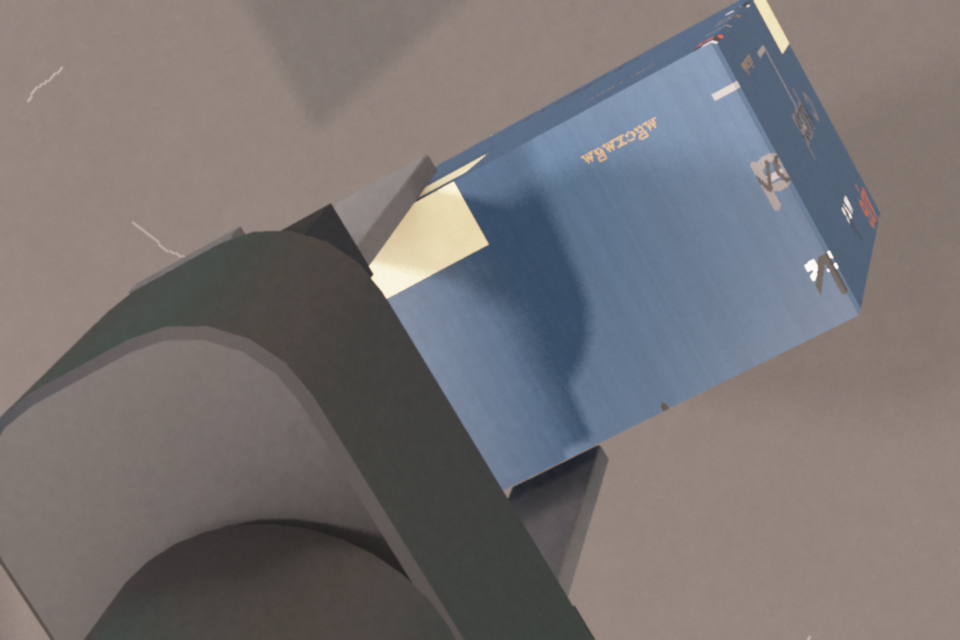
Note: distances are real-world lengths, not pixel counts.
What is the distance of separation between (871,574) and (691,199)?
0.951 ft

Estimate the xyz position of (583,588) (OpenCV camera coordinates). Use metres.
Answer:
(0.031, 0.082, 0.702)

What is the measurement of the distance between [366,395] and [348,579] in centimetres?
3.5

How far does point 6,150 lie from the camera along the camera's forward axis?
2.337 feet

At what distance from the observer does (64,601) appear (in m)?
0.333

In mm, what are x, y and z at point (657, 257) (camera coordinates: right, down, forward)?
(34, -12, 449)

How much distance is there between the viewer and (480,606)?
0.338 m

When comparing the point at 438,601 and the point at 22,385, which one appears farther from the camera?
the point at 22,385

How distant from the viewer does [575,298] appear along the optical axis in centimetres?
45.4

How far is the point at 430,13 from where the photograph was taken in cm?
72.1

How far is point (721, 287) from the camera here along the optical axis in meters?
0.448

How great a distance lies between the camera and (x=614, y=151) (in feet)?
1.462

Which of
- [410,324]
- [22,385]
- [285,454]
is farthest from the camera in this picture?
[22,385]

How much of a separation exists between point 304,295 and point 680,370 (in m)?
0.131

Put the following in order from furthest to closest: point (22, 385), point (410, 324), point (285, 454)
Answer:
point (22, 385) → point (410, 324) → point (285, 454)

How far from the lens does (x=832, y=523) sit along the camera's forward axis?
27.81 inches

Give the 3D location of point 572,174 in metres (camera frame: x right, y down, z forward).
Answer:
(0.018, -0.028, 0.448)

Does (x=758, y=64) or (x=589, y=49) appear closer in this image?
(x=758, y=64)

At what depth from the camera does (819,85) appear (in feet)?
2.369

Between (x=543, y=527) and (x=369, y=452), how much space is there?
138 millimetres

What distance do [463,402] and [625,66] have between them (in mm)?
100

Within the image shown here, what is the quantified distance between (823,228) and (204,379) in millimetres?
169
